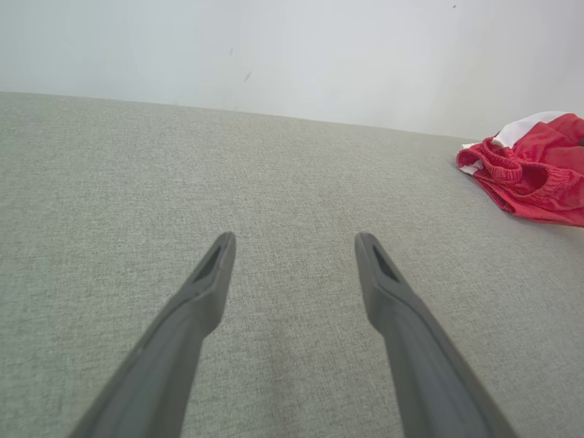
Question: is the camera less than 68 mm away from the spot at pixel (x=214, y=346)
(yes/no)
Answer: no

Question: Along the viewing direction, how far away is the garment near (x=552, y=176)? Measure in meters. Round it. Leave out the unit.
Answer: 0.31

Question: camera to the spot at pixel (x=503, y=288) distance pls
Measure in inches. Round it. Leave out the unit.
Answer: 9

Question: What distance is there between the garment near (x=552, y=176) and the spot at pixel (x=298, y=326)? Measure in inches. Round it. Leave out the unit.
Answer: 13

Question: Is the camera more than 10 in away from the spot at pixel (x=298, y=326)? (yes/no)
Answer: no

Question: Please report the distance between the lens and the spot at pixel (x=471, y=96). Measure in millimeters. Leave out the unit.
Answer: 717

